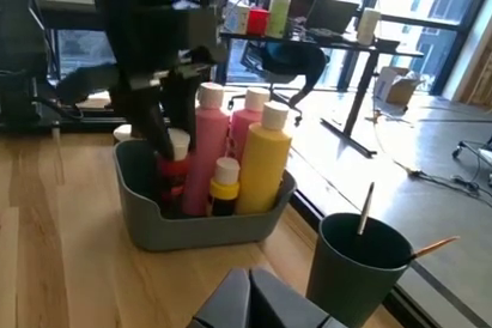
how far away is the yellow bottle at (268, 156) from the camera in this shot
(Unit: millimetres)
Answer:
423 millimetres
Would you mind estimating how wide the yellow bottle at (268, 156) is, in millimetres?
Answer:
48 millimetres
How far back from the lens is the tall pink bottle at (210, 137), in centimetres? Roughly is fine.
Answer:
44 centimetres
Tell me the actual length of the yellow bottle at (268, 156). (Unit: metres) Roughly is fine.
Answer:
0.13 metres
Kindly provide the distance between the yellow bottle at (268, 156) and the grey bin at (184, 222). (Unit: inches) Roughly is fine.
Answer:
5 inches
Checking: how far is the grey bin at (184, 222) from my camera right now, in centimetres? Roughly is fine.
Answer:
42 centimetres
